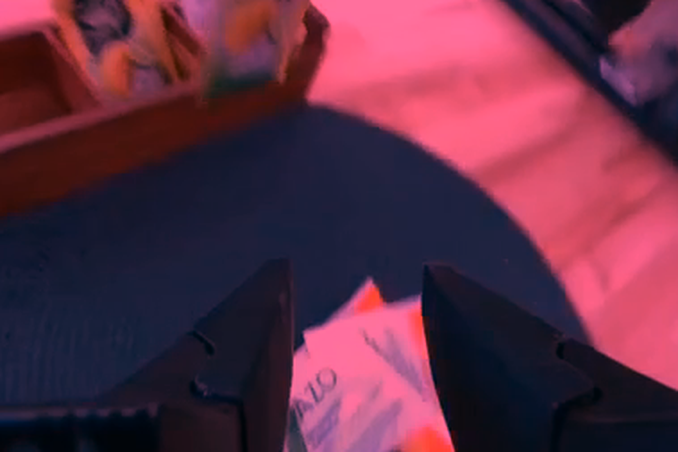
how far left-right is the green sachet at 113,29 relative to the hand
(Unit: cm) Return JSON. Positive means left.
{"left_cm": 12.4}
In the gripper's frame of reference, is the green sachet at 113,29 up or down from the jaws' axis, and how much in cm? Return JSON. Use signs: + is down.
{"down_cm": -2.7}
